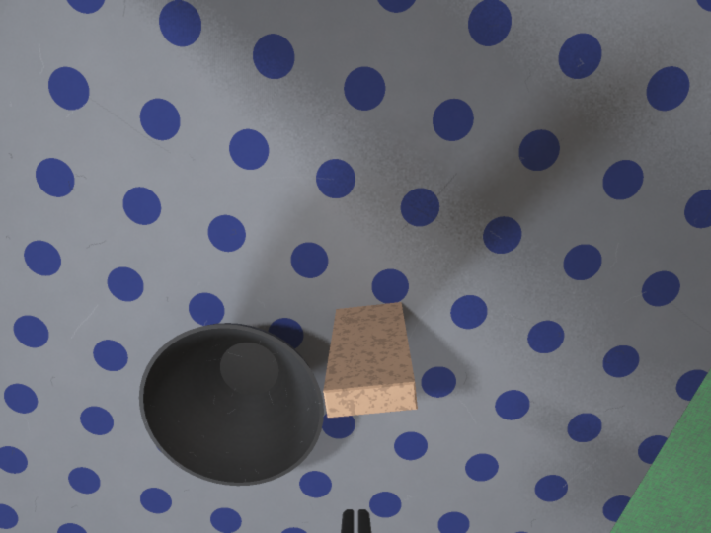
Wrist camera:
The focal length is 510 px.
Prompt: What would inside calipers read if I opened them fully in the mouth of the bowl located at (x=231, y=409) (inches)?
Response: 3.9 inches

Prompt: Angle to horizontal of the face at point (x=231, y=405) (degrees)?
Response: 50 degrees

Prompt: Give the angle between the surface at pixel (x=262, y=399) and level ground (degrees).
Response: 48 degrees

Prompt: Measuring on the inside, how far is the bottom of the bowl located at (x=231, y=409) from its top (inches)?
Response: 1.8 inches

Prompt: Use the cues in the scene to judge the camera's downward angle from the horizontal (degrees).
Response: 73 degrees

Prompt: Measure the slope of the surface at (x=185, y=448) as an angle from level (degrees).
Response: 64 degrees

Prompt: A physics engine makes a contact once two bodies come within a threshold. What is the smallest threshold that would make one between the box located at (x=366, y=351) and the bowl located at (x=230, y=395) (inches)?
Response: 0.5 inches

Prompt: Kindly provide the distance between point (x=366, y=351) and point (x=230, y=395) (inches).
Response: 4.7 inches

